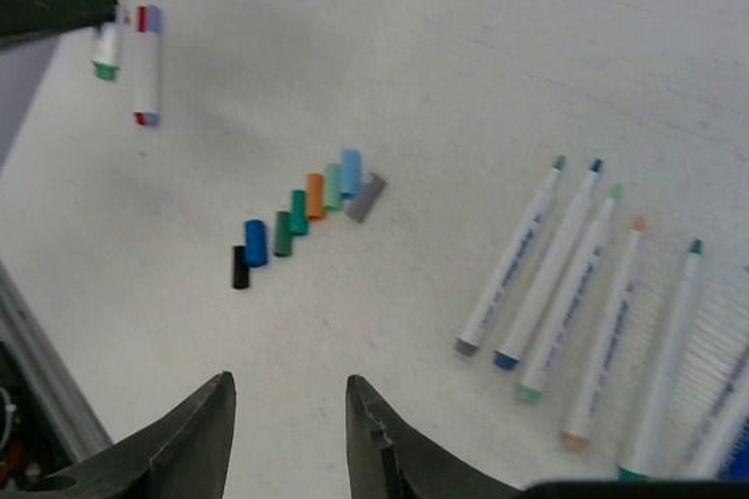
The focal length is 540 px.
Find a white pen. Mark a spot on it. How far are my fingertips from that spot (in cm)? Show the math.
Where the fingertips would meet: pixel (289, 387), depth ≈ 14.9 cm
White pen: pixel (505, 275), depth ≈ 27.6 cm
Forward = object depth - fingertip depth = 27.6 - 14.9 = 12.7 cm
Right of the fingertips ≈ 10.6 cm
Down from the fingertips ≈ -4.4 cm
Total distance = √(forward² + right² + down²) = √(12.7² + 10.6² + (-4.4)²) = 17.1 cm
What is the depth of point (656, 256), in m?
0.245
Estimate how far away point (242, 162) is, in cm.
41.3
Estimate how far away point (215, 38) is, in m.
0.453
